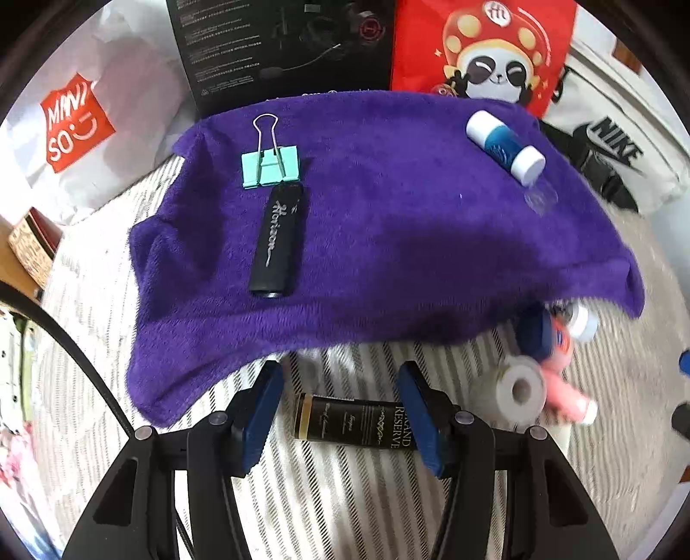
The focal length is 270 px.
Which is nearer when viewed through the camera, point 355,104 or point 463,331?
point 463,331

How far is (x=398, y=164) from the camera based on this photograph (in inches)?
7.17

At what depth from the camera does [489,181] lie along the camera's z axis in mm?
176

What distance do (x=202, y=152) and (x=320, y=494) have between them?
0.237m

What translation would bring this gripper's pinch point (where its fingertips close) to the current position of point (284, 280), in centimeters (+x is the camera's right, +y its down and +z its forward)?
(-2.8, -4.4, 0.2)

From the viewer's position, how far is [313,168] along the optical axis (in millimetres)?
181

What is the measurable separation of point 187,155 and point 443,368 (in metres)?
0.224

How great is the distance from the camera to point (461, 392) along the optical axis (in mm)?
119

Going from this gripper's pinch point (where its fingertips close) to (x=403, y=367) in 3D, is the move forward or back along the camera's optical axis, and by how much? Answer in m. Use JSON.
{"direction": "back", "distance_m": 0.019}

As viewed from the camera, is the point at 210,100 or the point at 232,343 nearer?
the point at 232,343

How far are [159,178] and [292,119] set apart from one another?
14.7 centimetres

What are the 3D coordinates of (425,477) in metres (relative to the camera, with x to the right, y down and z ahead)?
(0.041, 0.087, 0.102)

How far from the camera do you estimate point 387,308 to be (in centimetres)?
10.0

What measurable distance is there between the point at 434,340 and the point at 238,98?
0.922 ft

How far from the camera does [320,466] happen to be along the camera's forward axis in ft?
0.351

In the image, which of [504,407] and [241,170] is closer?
[504,407]

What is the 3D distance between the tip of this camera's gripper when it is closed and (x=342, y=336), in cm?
2.5

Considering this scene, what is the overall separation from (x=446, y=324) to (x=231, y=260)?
12.3cm

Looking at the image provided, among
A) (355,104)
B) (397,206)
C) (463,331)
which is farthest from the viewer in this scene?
(355,104)

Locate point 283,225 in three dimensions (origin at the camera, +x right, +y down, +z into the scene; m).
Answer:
(-0.033, -0.042, 0.145)

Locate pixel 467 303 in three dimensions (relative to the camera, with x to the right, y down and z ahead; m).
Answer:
(0.052, 0.002, 0.099)

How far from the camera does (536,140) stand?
0.178 m

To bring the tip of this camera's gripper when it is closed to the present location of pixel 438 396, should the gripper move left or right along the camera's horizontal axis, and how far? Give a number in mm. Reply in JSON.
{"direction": "right", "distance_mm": 36}

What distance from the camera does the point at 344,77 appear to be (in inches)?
7.89

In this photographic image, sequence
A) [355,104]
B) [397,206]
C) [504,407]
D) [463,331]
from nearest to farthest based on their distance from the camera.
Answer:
[504,407]
[463,331]
[397,206]
[355,104]

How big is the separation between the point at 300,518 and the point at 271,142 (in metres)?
0.264

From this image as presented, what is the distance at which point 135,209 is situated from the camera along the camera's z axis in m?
0.186
